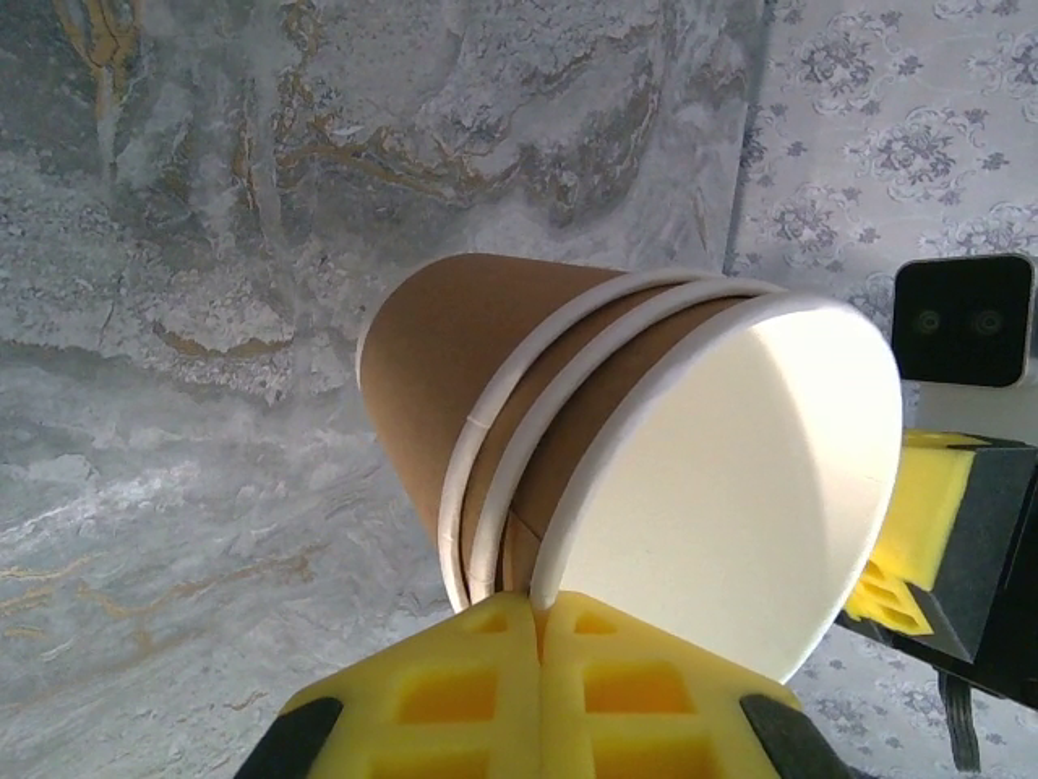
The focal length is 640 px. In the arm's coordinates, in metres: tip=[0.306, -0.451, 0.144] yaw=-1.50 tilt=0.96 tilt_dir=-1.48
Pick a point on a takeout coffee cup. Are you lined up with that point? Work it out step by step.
Takeout coffee cup: at (471, 382)
Going straight down, the gripper lands at: (452, 585)
Gap right in the picture ≈ 0.014 m
Gap up in the picture ≈ 0.029 m
Picture right, in the arm's axes = (cos(yaw), sin(yaw)) = (cos(-1.50), sin(-1.50)) = (0.071, -0.997)
Picture up, in the arm's axes = (-sin(yaw), cos(yaw)) = (0.997, 0.071)
Move = gap right · picture right + gap up · picture up = 0.014 · (0.071, -0.997) + 0.029 · (0.997, 0.071) = (0.030, -0.012) m
New position = tip + move = (0.306, -0.451) + (0.030, -0.012) = (0.336, -0.463) m
Length of the move = √(0.030² + (-0.012)²) = 0.032 m
Lined up (within 0.02 m)? 0.032 ≥ 0.02, so no
